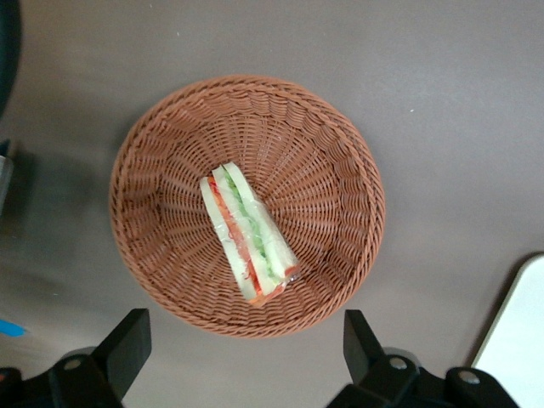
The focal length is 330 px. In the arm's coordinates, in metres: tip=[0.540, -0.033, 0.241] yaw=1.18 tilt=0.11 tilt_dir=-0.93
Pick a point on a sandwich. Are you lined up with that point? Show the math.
Sandwich: pixel (246, 235)
Going straight down, the gripper lands at: (271, 213)
Error right in the image ≈ -0.023 m
Error up in the image ≈ -0.013 m
Image right, in the arm's axes = (cos(yaw), sin(yaw)) = (cos(1.18), sin(1.18)) = (0.381, 0.925)
Image up, in the arm's axes = (-sin(yaw), cos(yaw)) = (-0.925, 0.381)
Move = error right * image right + error up * image up = -0.023 * (0.381, 0.925) + (-0.013) * (-0.925, 0.381) = (0.003, -0.026) m
Target = tip + move = (0.540, -0.033) + (0.003, -0.026) = (0.543, -0.059) m
Length of the move = sqrt(0.003^2 + (-0.026)^2) = 0.026 m
Lined up (within 0.02 m)? 0.026 >= 0.02, so no
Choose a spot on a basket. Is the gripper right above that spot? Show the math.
Basket: pixel (161, 152)
Going straight down, the gripper lands at: (271, 213)
Error right in the image ≈ -0.124 m
Error up in the image ≈ 0.059 m
Image right, in the arm's axes = (cos(yaw), sin(yaw)) = (cos(1.18), sin(1.18)) = (0.381, 0.925)
Image up, in the arm's axes = (-sin(yaw), cos(yaw)) = (-0.925, 0.381)
Move = error right * image right + error up * image up = -0.124 * (0.381, 0.925) + 0.059 * (-0.925, 0.381) = (-0.102, -0.092) m
Target = tip + move = (0.540, -0.033) + (-0.102, -0.092) = (0.438, -0.125) m
Length of the move = sqrt((-0.102)^2 + (-0.092)^2) = 0.137 m
Lined up (within 0.02 m)? 0.137 >= 0.02, so no
